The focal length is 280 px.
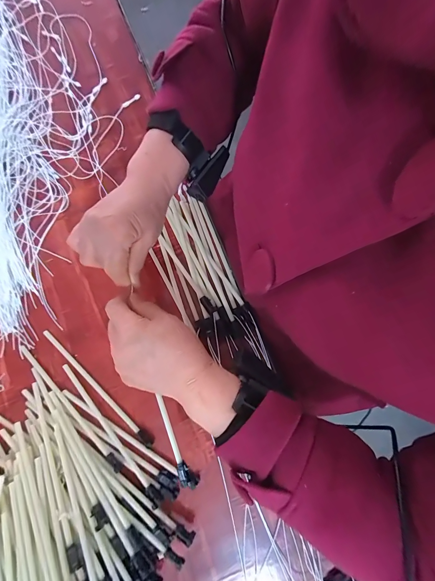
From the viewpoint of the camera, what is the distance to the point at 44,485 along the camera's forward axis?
305 mm

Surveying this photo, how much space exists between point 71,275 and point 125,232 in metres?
0.158

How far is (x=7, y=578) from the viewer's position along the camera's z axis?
273 millimetres

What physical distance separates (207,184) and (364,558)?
1.215ft

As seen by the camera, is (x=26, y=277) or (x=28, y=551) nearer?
(x=28, y=551)

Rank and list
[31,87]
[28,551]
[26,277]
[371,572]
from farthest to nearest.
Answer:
[31,87] > [26,277] > [28,551] > [371,572]

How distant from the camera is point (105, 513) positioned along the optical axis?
0.302 m

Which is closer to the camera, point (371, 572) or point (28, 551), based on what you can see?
point (371, 572)

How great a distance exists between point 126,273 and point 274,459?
21.8 centimetres

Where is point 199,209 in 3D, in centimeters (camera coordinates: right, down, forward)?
(-2.5, -11.5, 39.5)

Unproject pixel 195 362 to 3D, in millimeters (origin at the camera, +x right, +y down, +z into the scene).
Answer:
(-21, 66, 254)

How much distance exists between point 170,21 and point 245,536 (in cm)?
196.8

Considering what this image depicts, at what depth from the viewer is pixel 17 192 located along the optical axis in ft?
1.279

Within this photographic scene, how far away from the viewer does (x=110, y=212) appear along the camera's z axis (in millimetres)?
272

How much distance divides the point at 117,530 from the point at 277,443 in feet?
0.716

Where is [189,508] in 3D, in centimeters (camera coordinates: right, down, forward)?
(-3.4, 26.2, 33.3)

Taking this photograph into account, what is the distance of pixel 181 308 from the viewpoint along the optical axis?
364mm

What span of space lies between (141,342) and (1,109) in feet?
1.396

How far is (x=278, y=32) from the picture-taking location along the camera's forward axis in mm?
183

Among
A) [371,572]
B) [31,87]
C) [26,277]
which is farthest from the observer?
[31,87]

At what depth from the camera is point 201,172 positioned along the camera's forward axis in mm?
339

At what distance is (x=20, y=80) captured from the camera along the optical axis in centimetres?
41.5

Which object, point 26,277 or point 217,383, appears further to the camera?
point 26,277
